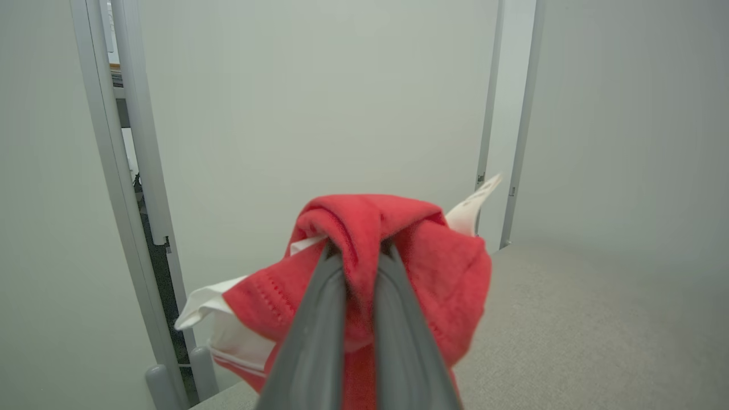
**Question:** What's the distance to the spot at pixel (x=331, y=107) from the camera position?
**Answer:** approx. 59.1 cm

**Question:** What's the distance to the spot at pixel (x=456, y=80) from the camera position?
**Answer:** approx. 80.8 cm

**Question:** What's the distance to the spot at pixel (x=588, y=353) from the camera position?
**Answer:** approx. 40.5 cm

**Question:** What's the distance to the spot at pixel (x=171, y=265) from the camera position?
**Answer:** approx. 48.9 cm

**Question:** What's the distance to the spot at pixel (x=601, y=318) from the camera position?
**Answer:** approx. 48.3 cm

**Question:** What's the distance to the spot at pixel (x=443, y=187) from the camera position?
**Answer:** approx. 90.0 cm

